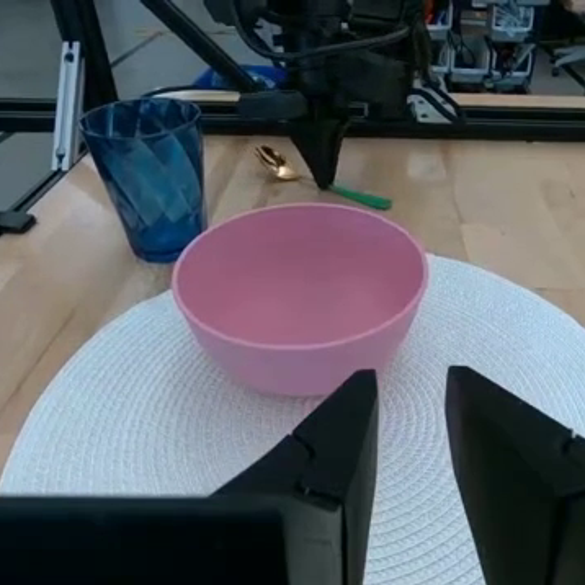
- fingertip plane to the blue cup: 31 cm
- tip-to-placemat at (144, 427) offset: 13 cm left; 12 cm down; 16 cm forward
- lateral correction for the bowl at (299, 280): left
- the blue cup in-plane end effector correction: 16 cm left; 0 cm up
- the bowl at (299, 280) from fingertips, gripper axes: 5 cm left; 7 cm down; 27 cm forward
